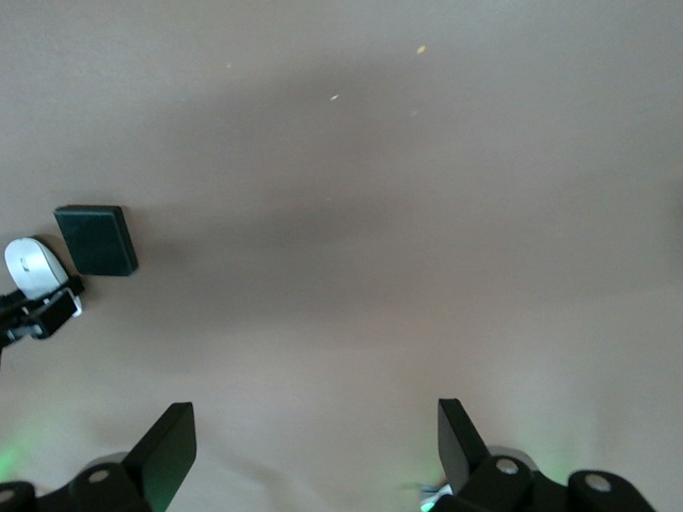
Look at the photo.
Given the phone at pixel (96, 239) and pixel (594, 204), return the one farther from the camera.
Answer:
the phone at pixel (96, 239)
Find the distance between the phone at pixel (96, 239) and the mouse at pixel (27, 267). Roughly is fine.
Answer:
roughly 12 centimeters
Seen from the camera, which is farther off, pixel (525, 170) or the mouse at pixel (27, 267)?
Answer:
the mouse at pixel (27, 267)
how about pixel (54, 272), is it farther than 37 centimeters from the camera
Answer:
yes
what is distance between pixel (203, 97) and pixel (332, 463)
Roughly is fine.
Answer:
roughly 54 centimeters
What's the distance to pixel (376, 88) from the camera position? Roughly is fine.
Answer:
roughly 36 centimeters
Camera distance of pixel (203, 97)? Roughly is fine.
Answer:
roughly 38 centimeters
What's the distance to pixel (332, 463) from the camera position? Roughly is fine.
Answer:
roughly 63 centimeters
